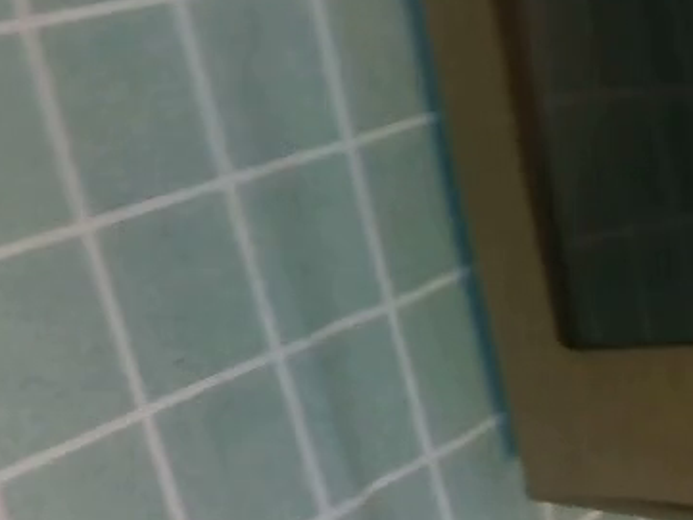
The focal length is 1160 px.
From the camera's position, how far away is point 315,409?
0.33 m

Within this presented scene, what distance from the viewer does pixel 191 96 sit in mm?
312

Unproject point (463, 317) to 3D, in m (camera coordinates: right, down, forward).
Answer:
(0.036, 0.018, 0.359)

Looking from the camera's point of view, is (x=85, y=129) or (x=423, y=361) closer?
(x=85, y=129)

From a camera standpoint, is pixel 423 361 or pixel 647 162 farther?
pixel 423 361

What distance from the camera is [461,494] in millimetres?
354

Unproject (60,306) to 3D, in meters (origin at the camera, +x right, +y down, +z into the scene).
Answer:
(-0.069, 0.011, 0.289)

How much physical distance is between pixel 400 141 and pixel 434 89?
2.2 cm

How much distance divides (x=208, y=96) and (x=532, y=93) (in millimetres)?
89

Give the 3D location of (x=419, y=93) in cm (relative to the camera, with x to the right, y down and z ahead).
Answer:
(2.2, -5.1, 35.4)

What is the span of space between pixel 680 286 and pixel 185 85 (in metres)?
0.14

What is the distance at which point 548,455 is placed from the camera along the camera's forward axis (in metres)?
0.35

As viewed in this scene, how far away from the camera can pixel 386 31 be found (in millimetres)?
348

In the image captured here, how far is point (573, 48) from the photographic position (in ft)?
1.04

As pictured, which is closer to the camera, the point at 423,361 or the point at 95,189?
the point at 95,189

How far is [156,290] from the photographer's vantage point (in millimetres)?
303

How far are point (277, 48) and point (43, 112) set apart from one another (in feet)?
0.23

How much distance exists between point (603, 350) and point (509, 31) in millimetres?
93

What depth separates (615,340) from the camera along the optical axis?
12.37 inches

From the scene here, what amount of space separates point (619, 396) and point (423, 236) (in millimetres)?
78

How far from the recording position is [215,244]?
31.4cm
